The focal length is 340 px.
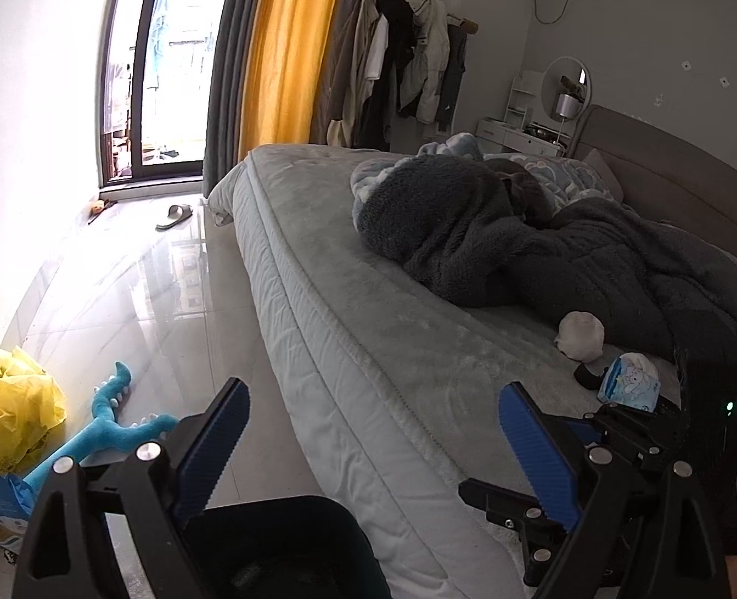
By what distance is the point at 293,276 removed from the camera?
501 millimetres

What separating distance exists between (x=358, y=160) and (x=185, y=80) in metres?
1.49

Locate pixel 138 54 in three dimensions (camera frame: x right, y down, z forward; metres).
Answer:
(-1.363, -1.419, 1.223)

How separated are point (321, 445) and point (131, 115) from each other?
2.16 metres

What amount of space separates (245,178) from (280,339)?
0.70m

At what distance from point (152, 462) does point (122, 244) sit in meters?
1.57

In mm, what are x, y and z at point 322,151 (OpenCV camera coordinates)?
(-159, -509, 1084)

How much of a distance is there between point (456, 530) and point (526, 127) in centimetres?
266.0

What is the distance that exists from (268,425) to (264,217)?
461 mm

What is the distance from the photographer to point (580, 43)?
1.55 m

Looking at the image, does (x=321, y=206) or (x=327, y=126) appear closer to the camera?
(x=321, y=206)

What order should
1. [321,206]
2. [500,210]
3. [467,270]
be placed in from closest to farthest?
[467,270]
[500,210]
[321,206]

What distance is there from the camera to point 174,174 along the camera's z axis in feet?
5.95

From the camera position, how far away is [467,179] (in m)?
0.42

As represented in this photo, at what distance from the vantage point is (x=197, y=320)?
93.9 cm

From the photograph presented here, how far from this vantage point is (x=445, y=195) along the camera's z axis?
41.3cm

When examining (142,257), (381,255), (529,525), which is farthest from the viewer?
(142,257)

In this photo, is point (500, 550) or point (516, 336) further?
point (516, 336)

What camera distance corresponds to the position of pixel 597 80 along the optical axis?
1.57 metres

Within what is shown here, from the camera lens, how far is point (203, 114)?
171.2 centimetres

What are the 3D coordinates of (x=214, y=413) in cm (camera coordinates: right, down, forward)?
(-4.5, 3.3, 8.7)

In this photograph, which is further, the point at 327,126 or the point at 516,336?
the point at 327,126

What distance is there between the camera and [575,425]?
0.596 ft
